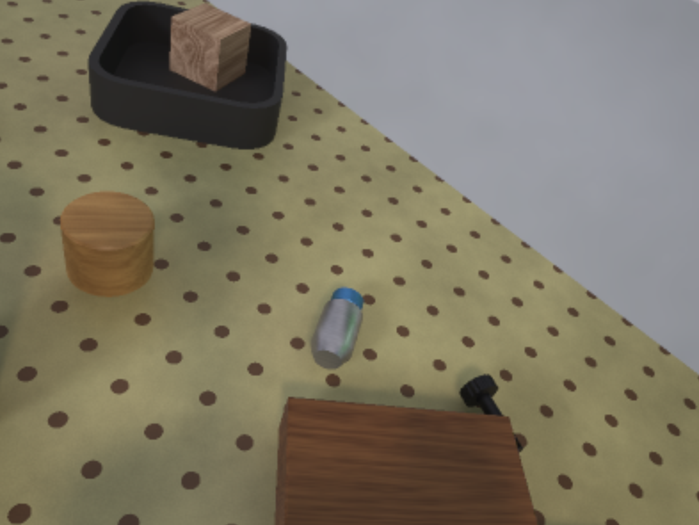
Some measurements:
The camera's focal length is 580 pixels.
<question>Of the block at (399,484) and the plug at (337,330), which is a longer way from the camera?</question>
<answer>The plug sits farther back.</answer>
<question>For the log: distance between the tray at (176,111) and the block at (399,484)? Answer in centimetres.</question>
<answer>28.4 cm or so.</answer>
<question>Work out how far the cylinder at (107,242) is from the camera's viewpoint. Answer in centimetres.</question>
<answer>Roughly 28.0 cm from the viewpoint.</answer>
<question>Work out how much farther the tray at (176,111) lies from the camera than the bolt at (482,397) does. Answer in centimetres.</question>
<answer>Approximately 9.6 cm.</answer>
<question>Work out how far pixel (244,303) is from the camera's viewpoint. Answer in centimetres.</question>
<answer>Looks like 32.1 cm.</answer>
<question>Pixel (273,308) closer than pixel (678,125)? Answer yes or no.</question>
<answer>yes</answer>
